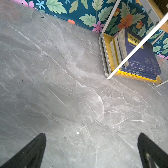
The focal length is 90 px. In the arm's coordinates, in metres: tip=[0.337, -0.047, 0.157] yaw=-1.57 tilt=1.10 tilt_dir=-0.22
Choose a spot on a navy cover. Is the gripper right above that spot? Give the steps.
Navy cover: pixel (142, 58)
Where the gripper would land: (64, 146)
Offset right in the picture ≈ 0.220 m
Offset up in the picture ≈ 0.252 m
Picture right, in the arm's axes = (cos(yaw), sin(yaw)) = (cos(-1.57), sin(-1.57)) = (0.001, -1.000)
Picture up, in the arm's axes = (-sin(yaw), cos(yaw)) = (1.000, 0.001)
Move = offset right × picture right + offset up × picture up = 0.220 × (0.001, -1.000) + 0.252 × (1.000, 0.001) = (0.252, -0.220) m
Goal = tip + move = (0.337, -0.047) + (0.252, -0.220) = (0.589, -0.267) m
Length of the move = √(0.252² + (-0.220)²) = 0.335 m
Lined up (within 0.02 m)? 0.335 ≥ 0.02, so no
